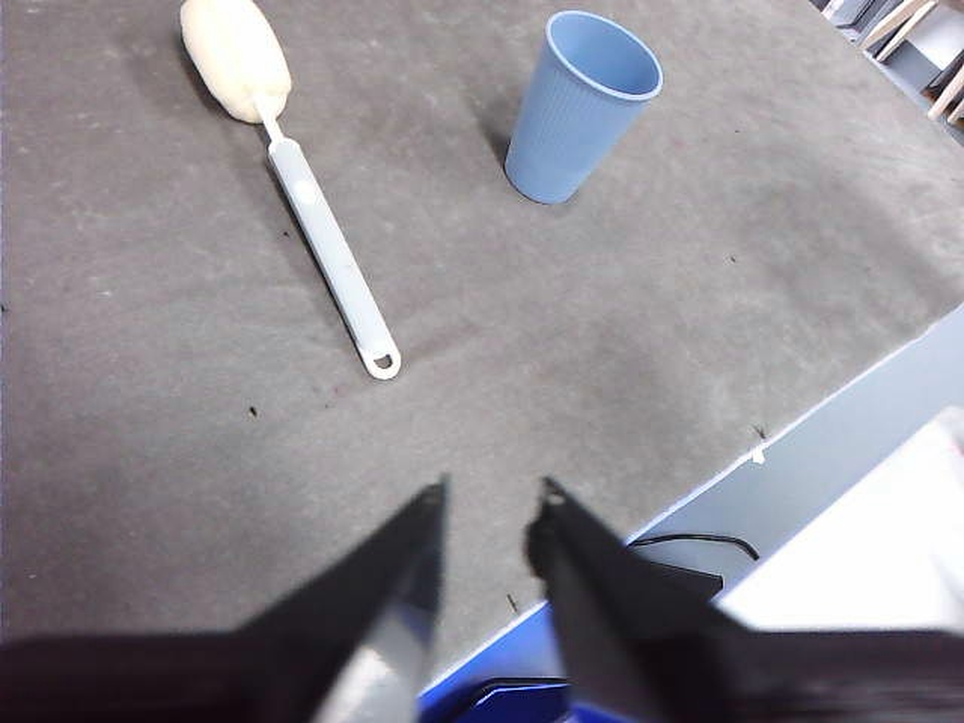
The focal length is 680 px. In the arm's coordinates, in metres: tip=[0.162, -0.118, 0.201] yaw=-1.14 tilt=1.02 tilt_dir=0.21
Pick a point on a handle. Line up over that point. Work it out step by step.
Handle: pixel (377, 347)
Going straight down, the gripper lands at: (339, 693)
Error right in the image: about -0.003 m
Error up in the image: about 0.170 m
Image right, in the arm's axes = (cos(yaw), sin(yaw)) = (cos(-1.14), sin(-1.14)) = (0.418, -0.909)
Image up, in the arm's axes = (-sin(yaw), cos(yaw)) = (0.909, 0.418)
Move = error right * image right + error up * image up = -0.003 * (0.418, -0.909) + 0.170 * (0.909, 0.418) = (0.153, 0.074) m
Target = tip + move = (0.162, -0.118) + (0.153, 0.074) = (0.315, -0.044) m
Distance to move = sqrt(0.153^2 + 0.074^2) = 0.170 m
Already lined up (within 0.02 m)? 0.170 >= 0.02, so no
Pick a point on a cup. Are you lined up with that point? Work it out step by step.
Cup: pixel (577, 121)
Going straight down, the gripper lands at: (339, 693)
Error right in the image: about 0.098 m
Error up in the image: about 0.323 m
Image right, in the arm's axes = (cos(yaw), sin(yaw)) = (cos(-1.14), sin(-1.14)) = (0.418, -0.909)
Image up, in the arm's axes = (-sin(yaw), cos(yaw)) = (0.909, 0.418)
Move = error right * image right + error up * image up = 0.098 * (0.418, -0.909) + 0.323 * (0.909, 0.418) = (0.335, 0.046) m
Target = tip + move = (0.162, -0.118) + (0.335, 0.046) = (0.497, -0.072) m
Distance to move = sqrt(0.335^2 + 0.046^2) = 0.338 m
Lined up (within 0.02 m)? 0.338 >= 0.02, so no
